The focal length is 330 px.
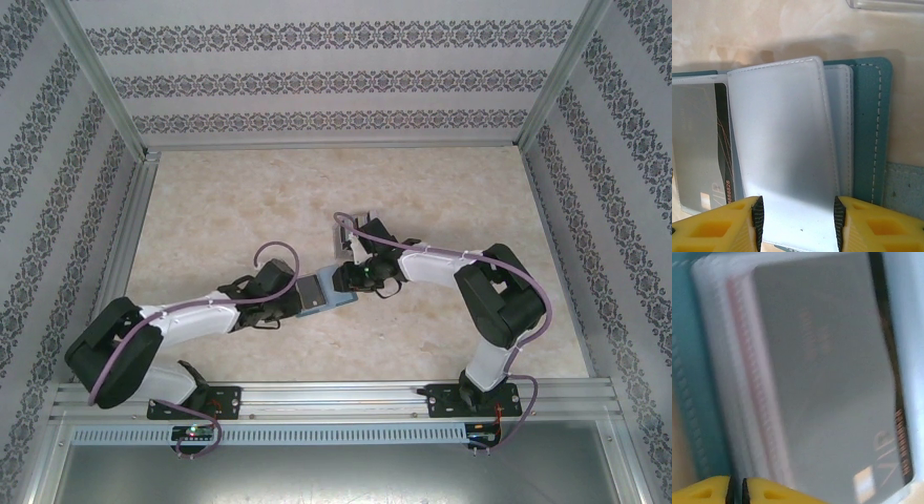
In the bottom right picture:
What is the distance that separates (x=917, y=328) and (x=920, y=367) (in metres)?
0.01

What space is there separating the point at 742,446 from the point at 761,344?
0.03m

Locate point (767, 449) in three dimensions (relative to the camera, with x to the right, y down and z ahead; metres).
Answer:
(-0.009, 0.020, 0.094)

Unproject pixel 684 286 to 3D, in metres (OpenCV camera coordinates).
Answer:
(-0.030, -0.025, 0.085)

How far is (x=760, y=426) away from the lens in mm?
93

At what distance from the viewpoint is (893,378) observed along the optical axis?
123mm

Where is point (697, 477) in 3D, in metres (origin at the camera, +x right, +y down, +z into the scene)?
(-0.029, 0.029, 0.095)

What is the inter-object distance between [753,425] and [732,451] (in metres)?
0.01

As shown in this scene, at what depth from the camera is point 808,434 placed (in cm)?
10.2

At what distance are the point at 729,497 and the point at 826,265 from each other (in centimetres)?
7.1

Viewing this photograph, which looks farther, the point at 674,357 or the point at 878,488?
the point at 878,488

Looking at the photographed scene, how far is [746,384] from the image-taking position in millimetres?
89

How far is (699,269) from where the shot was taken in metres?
0.08

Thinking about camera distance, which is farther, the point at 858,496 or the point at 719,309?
the point at 858,496

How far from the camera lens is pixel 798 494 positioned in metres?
0.08

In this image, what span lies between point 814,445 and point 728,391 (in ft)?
0.10

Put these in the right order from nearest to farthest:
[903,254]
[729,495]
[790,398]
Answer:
1. [729,495]
2. [790,398]
3. [903,254]

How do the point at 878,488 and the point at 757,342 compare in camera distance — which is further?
the point at 878,488

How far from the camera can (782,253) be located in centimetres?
9.3

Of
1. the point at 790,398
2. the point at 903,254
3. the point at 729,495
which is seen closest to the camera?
the point at 729,495

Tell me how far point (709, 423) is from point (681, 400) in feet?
0.03

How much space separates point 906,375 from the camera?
127mm

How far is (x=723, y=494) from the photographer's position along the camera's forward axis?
0.251 ft
